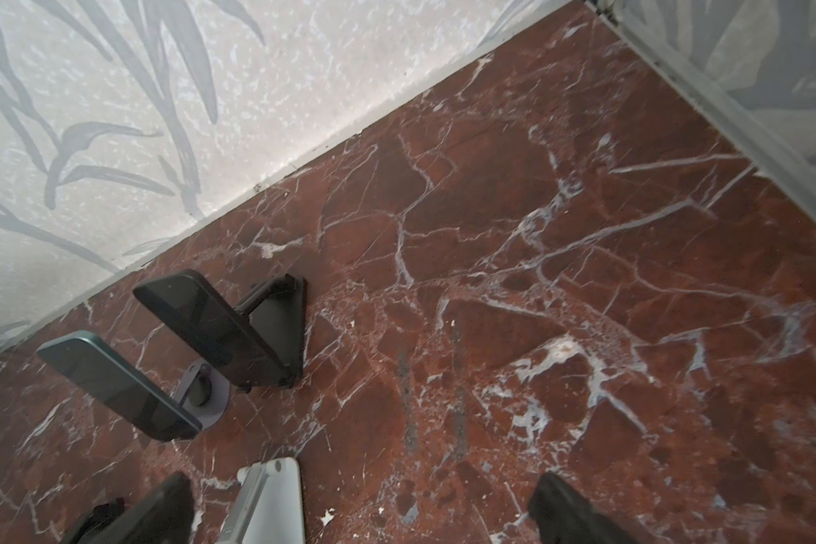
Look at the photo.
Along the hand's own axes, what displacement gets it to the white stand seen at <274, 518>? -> Left: 73 mm, down: 226 mm, forward: 132 mm.
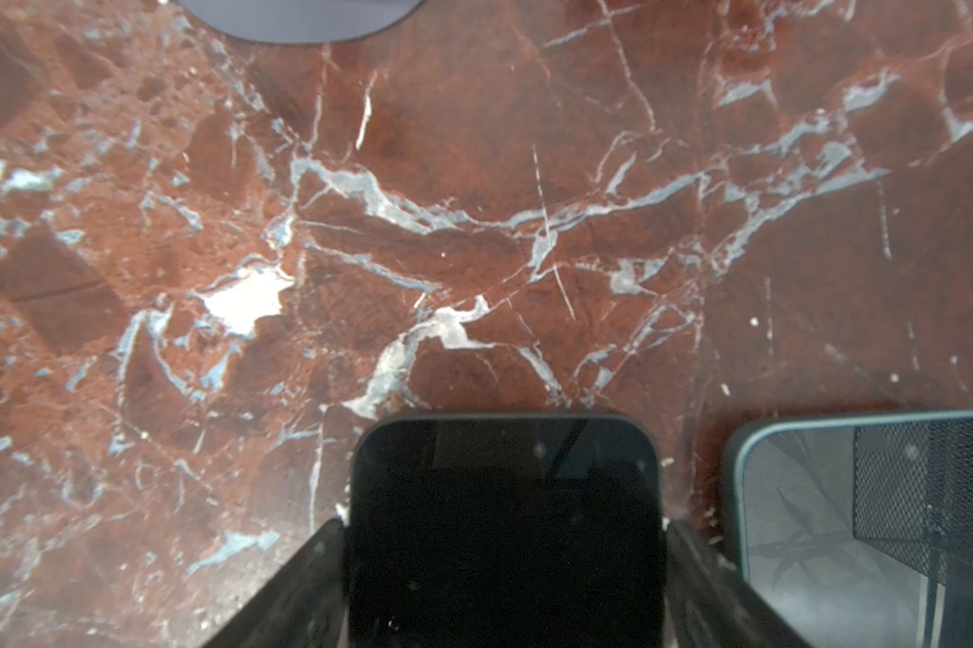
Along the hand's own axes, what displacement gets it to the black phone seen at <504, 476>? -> Right: 2 mm, up: 14 mm, forward: 5 mm.
